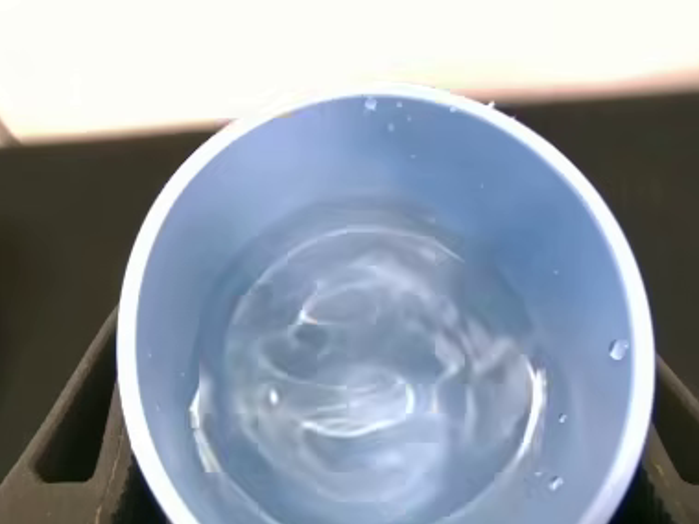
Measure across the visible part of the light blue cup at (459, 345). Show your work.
Real size ≈ 6.8 cm
Edges: (127, 428), (644, 299)
Size in pixels = √((644 - 127)² + (428 - 299)²) = 533 px
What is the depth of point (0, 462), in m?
0.253
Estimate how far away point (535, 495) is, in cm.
8.7
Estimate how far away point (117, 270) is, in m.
0.287
